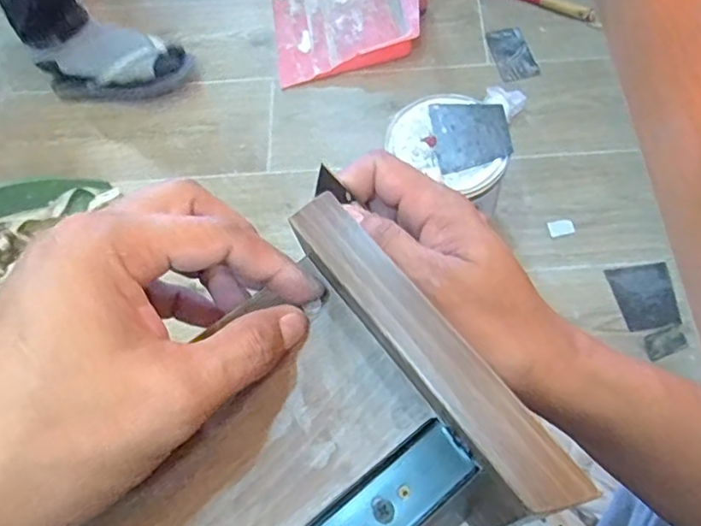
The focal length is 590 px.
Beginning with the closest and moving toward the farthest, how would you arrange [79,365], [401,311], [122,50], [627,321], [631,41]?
1. [79,365]
2. [401,311]
3. [627,321]
4. [631,41]
5. [122,50]

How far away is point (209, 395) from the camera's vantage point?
0.648 ft

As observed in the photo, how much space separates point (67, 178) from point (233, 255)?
0.917m

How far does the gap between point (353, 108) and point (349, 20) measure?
0.208m

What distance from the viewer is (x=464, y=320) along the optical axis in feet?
0.807

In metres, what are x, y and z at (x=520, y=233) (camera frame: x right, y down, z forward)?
(0.270, -0.048, 0.912)

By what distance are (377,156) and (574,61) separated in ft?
2.961

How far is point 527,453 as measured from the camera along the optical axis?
0.185 metres

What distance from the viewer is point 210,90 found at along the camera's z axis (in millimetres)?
1073

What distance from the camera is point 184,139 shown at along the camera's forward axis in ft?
3.439

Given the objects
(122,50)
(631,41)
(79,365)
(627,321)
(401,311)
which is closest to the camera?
(79,365)

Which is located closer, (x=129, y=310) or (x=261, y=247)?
(x=129, y=310)

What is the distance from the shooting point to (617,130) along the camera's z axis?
946 millimetres

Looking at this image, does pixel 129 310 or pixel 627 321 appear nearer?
pixel 129 310

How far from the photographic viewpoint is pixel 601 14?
3.358 ft

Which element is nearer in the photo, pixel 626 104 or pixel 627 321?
pixel 627 321

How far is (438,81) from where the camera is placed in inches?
41.08

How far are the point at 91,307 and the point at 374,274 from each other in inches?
3.67

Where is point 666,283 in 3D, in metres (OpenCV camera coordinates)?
(0.474, 0.031, 0.846)

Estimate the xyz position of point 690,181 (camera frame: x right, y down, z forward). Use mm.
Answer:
(479, -114, 782)

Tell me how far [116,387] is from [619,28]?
1056 millimetres

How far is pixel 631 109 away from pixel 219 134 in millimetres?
711

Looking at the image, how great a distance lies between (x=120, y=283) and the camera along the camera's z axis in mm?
196
